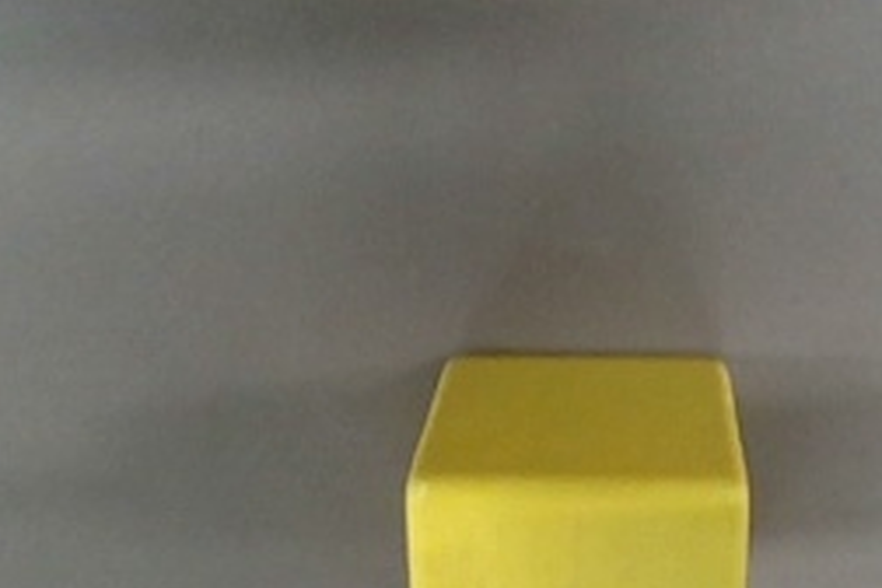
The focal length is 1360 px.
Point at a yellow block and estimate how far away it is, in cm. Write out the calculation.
Location: (579, 481)
Edge pixels: (411, 565), (743, 565)
Size in pixels = 743 − 411 = 332 px
True size ≈ 4.9 cm
Distance = focal length × true size / size in pixels = 1360 × 4.9 / 332 = 20.1 cm
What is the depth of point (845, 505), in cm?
24.8
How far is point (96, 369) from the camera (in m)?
0.240
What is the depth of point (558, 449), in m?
0.207
